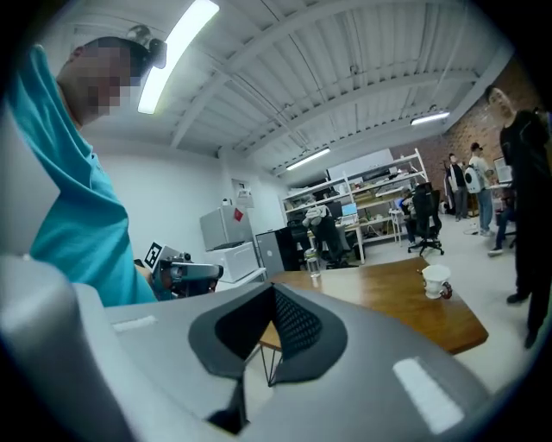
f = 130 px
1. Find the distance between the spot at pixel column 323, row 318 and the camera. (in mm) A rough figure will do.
55
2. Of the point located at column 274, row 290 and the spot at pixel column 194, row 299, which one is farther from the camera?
point located at column 274, row 290
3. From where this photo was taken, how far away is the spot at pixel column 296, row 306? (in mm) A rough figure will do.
73
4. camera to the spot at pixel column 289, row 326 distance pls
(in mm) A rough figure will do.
79
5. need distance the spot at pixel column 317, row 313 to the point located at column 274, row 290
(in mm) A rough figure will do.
45
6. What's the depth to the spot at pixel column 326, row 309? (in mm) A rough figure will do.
63
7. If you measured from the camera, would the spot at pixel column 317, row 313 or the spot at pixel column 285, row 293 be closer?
spot at pixel column 317, row 313
